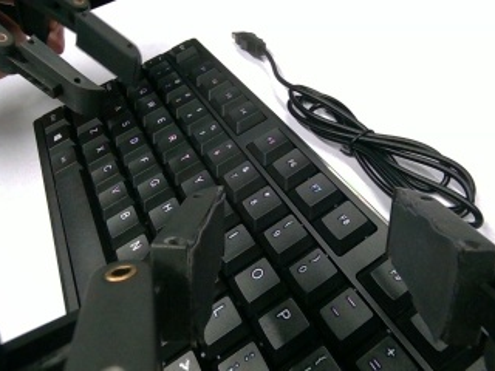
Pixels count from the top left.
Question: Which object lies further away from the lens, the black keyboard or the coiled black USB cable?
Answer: the coiled black USB cable

